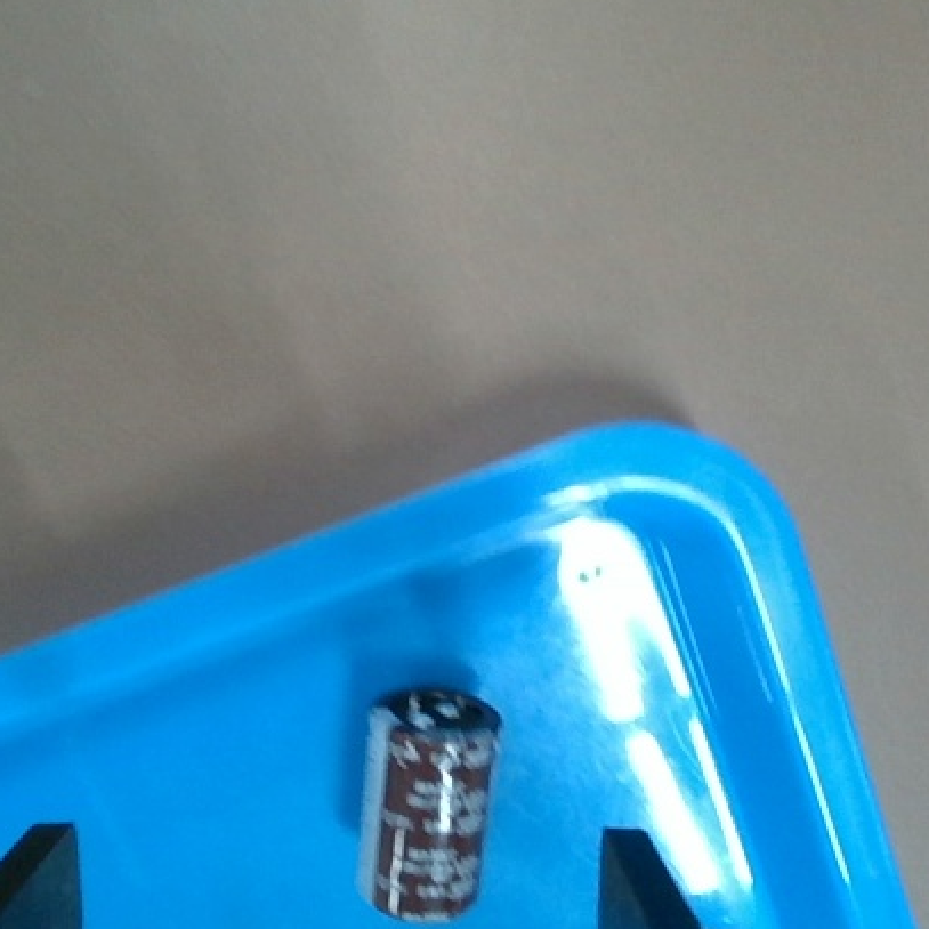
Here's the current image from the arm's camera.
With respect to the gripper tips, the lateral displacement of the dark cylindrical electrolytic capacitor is 0.02 metres to the right.
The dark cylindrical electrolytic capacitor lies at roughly 0.19 metres from the camera.
